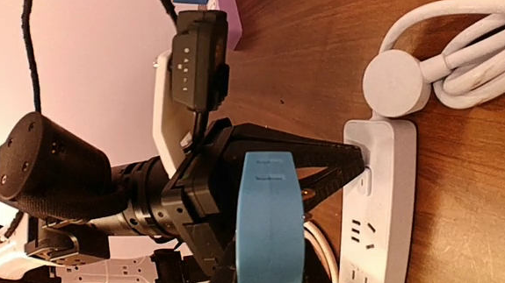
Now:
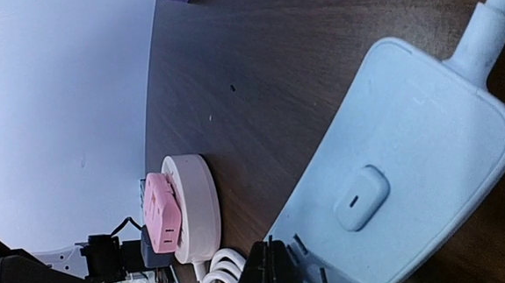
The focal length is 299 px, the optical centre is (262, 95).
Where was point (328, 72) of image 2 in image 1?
[339, 78]
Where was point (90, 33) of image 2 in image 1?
[139, 82]
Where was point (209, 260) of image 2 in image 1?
hidden
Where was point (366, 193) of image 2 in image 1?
moved
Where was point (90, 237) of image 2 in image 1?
[155, 251]
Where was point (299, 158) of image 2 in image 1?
[330, 129]
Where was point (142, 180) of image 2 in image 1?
hidden
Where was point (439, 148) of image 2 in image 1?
[376, 85]
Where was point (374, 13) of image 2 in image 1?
[357, 44]
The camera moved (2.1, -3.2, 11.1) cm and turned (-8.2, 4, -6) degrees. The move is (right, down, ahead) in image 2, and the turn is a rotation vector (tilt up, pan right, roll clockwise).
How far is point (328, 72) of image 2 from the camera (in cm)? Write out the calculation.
Same point in image 1: (339, 78)
Lens distortion: small
Corrected for the turn = (339, 78) rotated by (8.2, -4, 6) degrees = (322, 42)
Parallax in y = 42 − 72 = -30 px
Pixels from centre = 42 − 95 = -53 px
Depth = (focal length × move down − pixels from centre × move ahead) / parallax = (299 × (-3.2) − (-53) × 11.1) / (-30) = (-956.8 − (-588.3)) / (-30) = -368.5 / (-30) = 12.3 cm
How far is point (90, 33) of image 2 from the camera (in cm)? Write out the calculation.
Same point in image 1: (139, 82)
Lens distortion: too large to triangulate
Estimated depth ≈ 53.2 cm
